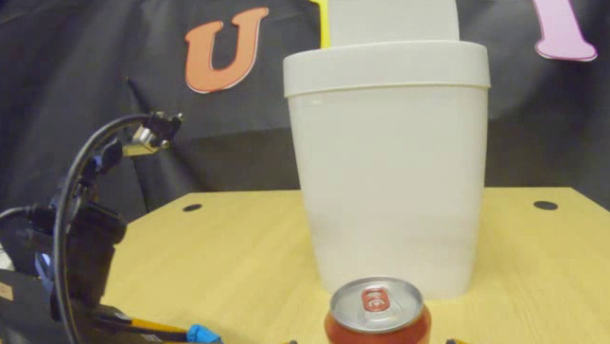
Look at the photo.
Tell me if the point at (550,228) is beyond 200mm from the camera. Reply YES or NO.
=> YES
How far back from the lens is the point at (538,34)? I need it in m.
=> 0.495m
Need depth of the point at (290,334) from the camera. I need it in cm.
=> 27.8cm
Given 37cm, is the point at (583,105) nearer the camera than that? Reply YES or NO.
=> NO
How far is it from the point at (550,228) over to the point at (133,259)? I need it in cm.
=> 80.4cm
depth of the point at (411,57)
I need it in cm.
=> 24.0cm
